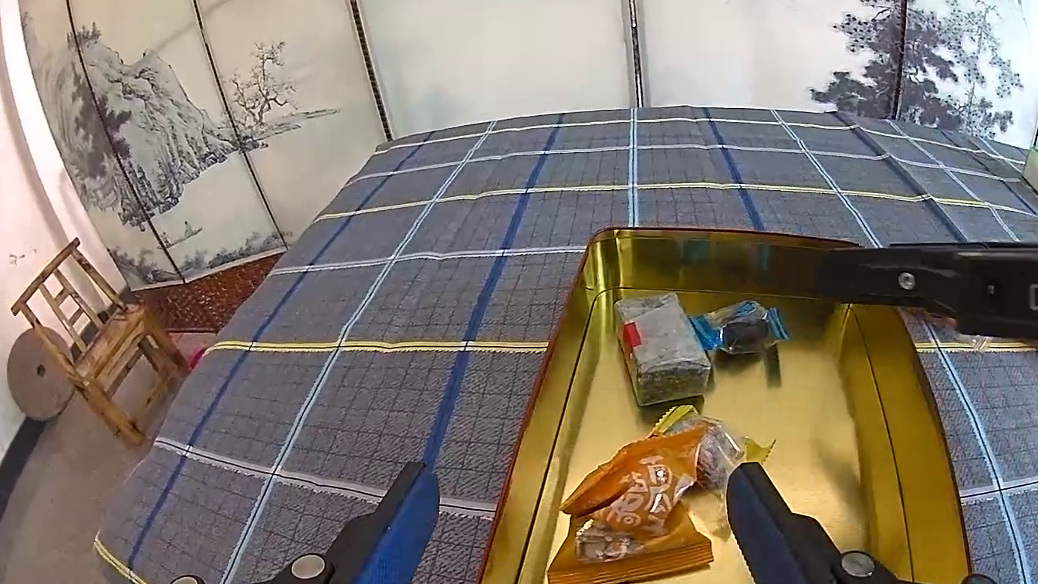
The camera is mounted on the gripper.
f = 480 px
[request] Which one is closer up, the blue-wrapped sweet or the orange packet at <633, 504>? Answer in a sentence.
[reply] That's the orange packet.
[request] Planning a pinch grasp on the grey packet at <659, 352>: how wide is it? Tell me briefly.
[reply] Maybe 0.039 meters.
[request] camera to the grey packet at <659, 352> distance pls
Answer in a sentence.
[reply] I'd estimate 0.236 meters.
